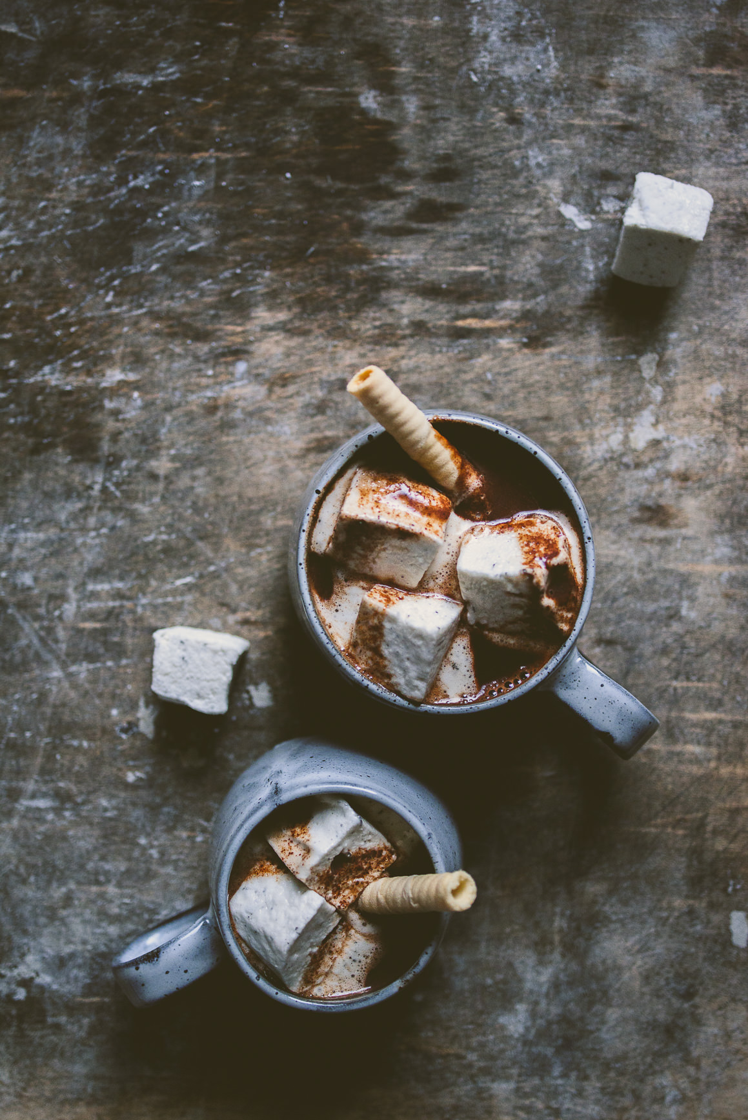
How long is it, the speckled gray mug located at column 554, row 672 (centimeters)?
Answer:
13 cm
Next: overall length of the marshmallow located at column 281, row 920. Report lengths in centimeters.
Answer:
4 cm
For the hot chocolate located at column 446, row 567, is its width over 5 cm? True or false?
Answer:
true
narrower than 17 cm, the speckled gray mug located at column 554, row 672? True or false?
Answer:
true
